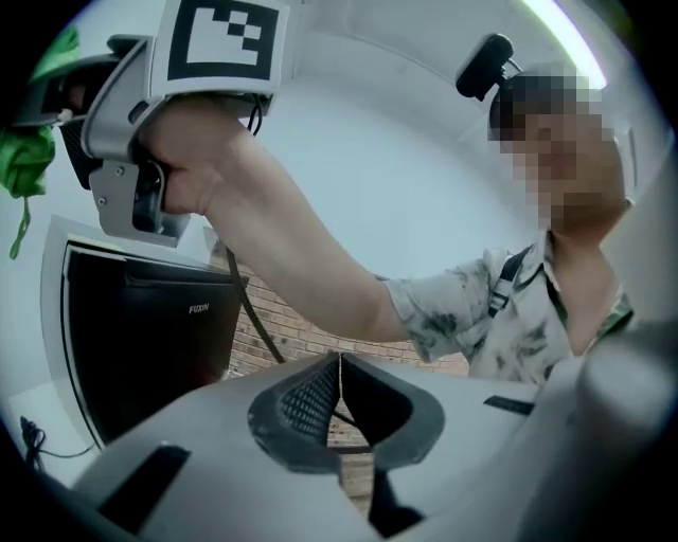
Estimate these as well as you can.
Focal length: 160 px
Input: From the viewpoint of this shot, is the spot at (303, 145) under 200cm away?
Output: yes
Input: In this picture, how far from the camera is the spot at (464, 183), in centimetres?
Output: 118cm or so.
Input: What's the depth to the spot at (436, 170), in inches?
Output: 43in, roughly.
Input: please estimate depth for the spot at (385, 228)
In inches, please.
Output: It's about 37in away.
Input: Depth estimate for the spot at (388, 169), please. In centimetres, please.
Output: That's 98cm.
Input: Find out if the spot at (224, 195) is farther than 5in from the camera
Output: no
